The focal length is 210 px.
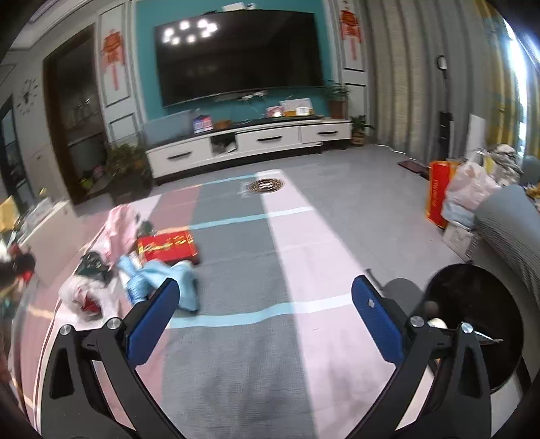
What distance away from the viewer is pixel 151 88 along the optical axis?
1.529 meters

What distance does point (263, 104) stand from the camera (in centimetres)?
190.4

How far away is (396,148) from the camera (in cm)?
205.3

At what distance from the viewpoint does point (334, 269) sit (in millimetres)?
267

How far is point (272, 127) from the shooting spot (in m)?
1.791

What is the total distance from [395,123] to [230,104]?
1877 mm

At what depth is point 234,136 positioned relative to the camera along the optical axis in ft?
6.035

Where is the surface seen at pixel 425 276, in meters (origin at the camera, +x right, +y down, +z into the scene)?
(0.661, 0.239, 0.662)

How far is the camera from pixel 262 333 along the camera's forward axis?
20.1 centimetres

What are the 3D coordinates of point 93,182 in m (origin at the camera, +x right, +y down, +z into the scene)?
(-2.784, -0.587, 2.430)

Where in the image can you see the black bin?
[479,324]

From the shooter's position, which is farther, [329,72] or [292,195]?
[329,72]

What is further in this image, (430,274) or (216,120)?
(216,120)

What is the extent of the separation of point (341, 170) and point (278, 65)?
49.78 inches

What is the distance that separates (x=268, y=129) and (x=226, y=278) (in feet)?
5.808

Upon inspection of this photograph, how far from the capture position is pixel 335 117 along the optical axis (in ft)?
6.744

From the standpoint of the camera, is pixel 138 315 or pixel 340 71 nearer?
pixel 138 315

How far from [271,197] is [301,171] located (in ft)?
4.251
